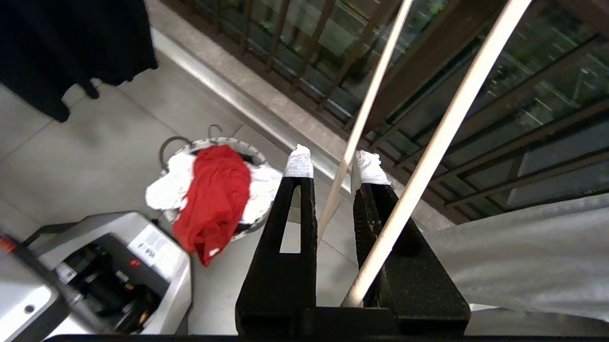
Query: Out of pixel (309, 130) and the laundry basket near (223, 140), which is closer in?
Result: The laundry basket near (223, 140)
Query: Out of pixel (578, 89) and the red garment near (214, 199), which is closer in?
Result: Pixel (578, 89)
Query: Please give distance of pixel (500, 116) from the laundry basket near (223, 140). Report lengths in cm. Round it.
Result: Approx. 89 centimeters
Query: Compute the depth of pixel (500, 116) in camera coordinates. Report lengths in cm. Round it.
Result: Approx. 87 centimeters
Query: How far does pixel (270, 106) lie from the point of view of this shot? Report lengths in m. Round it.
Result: Approx. 1.31 meters
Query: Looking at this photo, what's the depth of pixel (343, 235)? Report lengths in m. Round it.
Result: Approx. 1.53 meters
